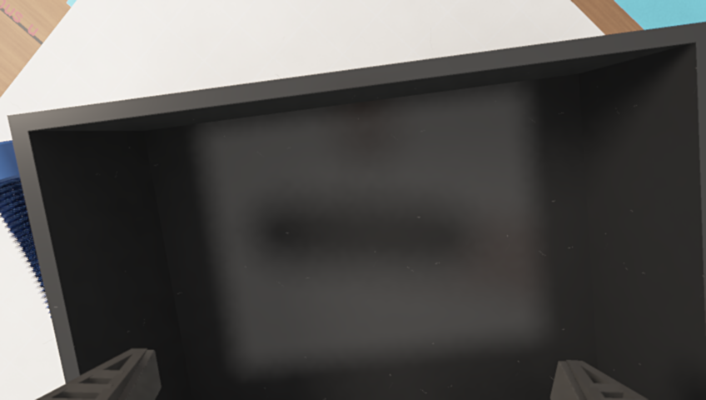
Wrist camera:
Between the spot at (679, 192) and the bolt at (17, 211), the object deeper in the scene is the bolt at (17, 211).
The bin at (388, 226) sits 23.7 centimetres from the camera.
Of the spot at (182, 142) and the spot at (93, 242), the one in front from the camera's view is the spot at (93, 242).
The camera sees the spot at (440, 121) at a depth of 23.0 centimetres.
The range from the camera to the spot at (180, 336) is 24.6 centimetres.
The estimated distance from the bolt at (17, 211) to the spot at (180, 336) is 9.3 centimetres.
Relative to the camera, the spot at (182, 82) sits at a depth of 23.3 centimetres.
The camera sees the spot at (176, 195) at a depth of 23.8 centimetres.
